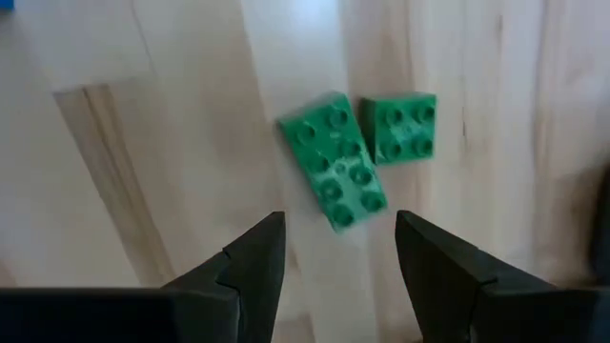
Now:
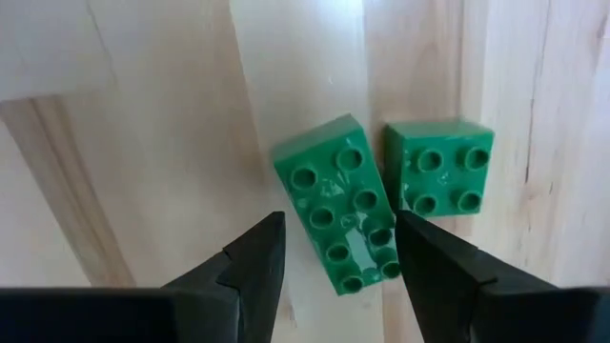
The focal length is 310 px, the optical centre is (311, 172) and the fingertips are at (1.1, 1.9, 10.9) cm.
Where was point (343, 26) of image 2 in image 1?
[325, 23]
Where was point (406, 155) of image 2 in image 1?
[377, 115]
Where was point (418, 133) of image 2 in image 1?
[385, 99]
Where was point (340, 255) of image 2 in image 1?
[335, 195]
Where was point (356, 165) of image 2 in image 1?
[344, 123]
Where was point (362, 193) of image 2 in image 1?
[349, 144]
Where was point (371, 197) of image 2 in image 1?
[355, 146]
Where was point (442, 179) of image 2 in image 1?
[404, 131]
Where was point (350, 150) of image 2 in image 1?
[339, 112]
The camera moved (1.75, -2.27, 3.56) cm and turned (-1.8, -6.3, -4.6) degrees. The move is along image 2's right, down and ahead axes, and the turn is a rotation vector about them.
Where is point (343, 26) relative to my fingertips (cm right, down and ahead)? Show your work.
Match in image 1: (325, 23)
Lens distortion: small
Corrected for the turn = (325, 23) rotated by (1.8, 6.3, 4.6) degrees = (373, 12)
Disparity in x = 373 - 343 = 30 px
Pixels from centre = 373 - 311 = 62 px
Depth = (focal length * move right - pixels from centre * move ahead) / disparity = (310 * 1.75 - 62 * 3.56) / 30 = (542.5 - 220.72) / 30 = 321.78 / 30 = 10.7 cm
Right of the camera = (x - centre x) * depth / focal length = (343 - 311) * 10.7 / 310 = 1.1 cm
Down from the camera = (y - centre y) * depth / focal length = (26 - 172) * 10.7 / 310 = -5.0 cm
Offset = (right, down, depth) - fingertips = (1.1, -5.0, 10.7) - (1.1, 1.9, 10.9) = (0.0, -6.9, -0.2) cm
Between the fingers? no
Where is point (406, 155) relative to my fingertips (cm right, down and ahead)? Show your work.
Match in image 1: (377, 115)
Lens distortion: small
Corrected for the turn = (377, 115) rotated by (1.8, 6.3, 4.6) degrees = (419, 110)
Disparity in y = 110 - 155 = -45 px
Pixels from centre = 110 - 172 = -62 px
Depth = (focal length * move down - pixels from centre * move ahead) / disparity = (310 * (-2.27) - (-62) * 3.56) / (-45) = (-703.7 - (-220.72)) / (-45) = -482.98 / (-45) = 10.7 cm
Right of the camera = (x - centre x) * depth / focal length = (406 - 311) * 10.7 / 310 = 3.3 cm
Down from the camera = (y - centre y) * depth / focal length = (155 - 172) * 10.7 / 310 = -0.6 cm
Offset = (right, down, depth) - fingertips = (3.3, -0.6, 10.7) - (1.1, 1.9, 10.9) = (2.2, -2.5, -0.2) cm
Between the fingers? no
